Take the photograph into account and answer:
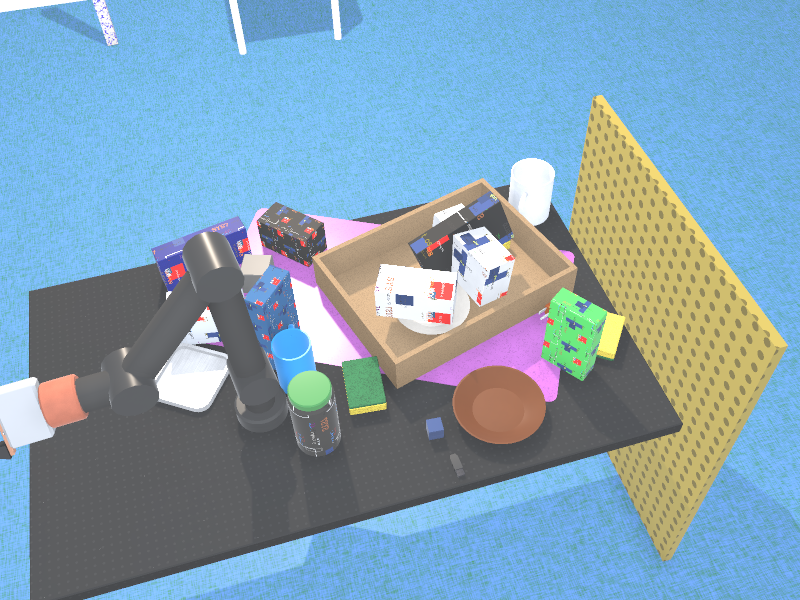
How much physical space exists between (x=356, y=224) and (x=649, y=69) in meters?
1.871

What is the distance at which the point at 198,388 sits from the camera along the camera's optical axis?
58.66 inches

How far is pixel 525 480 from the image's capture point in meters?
2.062

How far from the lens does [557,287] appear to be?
1.560 meters

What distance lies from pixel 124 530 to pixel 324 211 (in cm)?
153.1

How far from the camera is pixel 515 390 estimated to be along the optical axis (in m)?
1.464

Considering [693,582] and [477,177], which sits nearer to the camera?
[693,582]

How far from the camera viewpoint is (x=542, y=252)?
1620 millimetres

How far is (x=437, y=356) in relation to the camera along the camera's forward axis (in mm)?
1483

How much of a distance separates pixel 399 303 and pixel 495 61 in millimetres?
1981

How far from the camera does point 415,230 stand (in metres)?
1.694

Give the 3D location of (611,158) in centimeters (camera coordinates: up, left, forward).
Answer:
(28.7, -42.9, 169.4)

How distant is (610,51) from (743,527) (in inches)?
76.79

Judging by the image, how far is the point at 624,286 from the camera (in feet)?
5.827

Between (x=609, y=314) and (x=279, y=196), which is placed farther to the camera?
(x=279, y=196)

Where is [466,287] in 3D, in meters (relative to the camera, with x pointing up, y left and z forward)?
(0.023, -0.124, 1.556)

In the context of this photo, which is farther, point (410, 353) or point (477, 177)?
point (477, 177)
